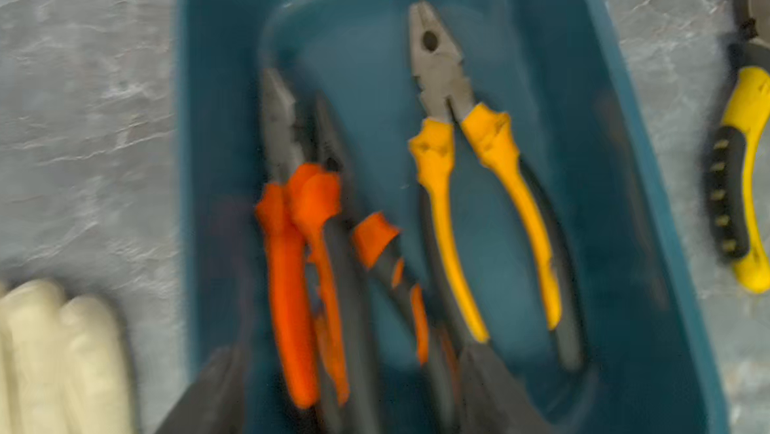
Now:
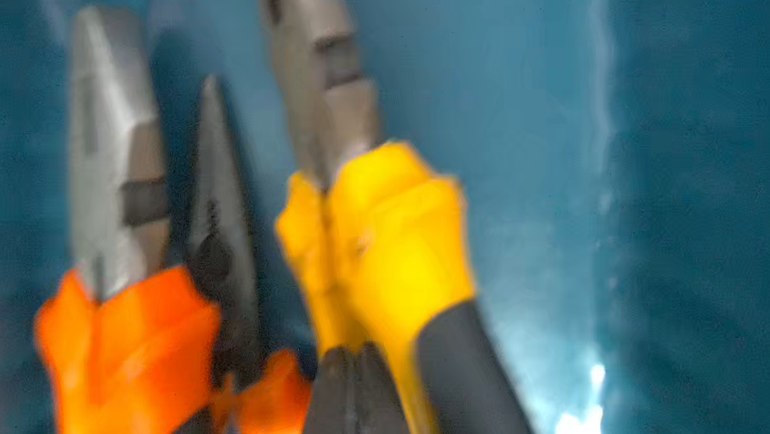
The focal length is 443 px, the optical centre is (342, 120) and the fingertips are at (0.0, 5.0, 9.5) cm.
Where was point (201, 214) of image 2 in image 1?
[322, 148]
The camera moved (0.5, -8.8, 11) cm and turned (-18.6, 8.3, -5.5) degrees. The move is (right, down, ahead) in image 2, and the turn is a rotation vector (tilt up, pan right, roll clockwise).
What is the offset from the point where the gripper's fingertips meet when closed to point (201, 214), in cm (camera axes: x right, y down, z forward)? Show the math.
Match in image 1: (322, 148)
Lens distortion: small
Corrected for the turn = (322, 148) rotated by (18.6, -8.3, 5.5) degrees = (259, -5)
Shift in y = -5 − 214 = -219 px
Pixels from centre = -5 − 120 = -125 px
Depth = (focal length × move down − pixels from centre × move ahead) / shift = (443 × (-8.8) − (-125) × 11) / (-219) = (-3898.4 − (-1375)) / (-219) = -2523.4 / (-219) = 11.5 cm
Right of the camera = (x − centre x) × depth / focal length = (201 − 342) × 11.5 / 443 = -3.7 cm
Down from the camera = (y − centre y) × depth / focal length = (214 − 120) × 11.5 / 443 = 2.4 cm
From the fingertips = (right, down, depth) − fingertips = (-3.7, 2.4, 11.5) − (0.0, 5.0, 9.5) = (-3.7, -2.6, 2.0) cm
Between the fingers? no
